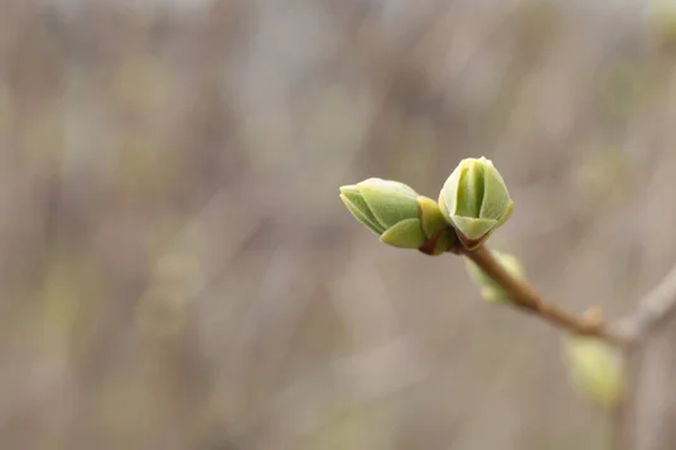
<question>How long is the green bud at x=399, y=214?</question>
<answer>0.014 meters</answer>
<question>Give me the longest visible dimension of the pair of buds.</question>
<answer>0.017 meters</answer>
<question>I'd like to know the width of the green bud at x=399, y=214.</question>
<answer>0.007 meters</answer>
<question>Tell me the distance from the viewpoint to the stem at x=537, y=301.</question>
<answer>0.127 meters</answer>
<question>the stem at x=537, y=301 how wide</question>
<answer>0.002 meters</answer>
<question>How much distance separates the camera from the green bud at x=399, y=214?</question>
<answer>0.114 meters</answer>
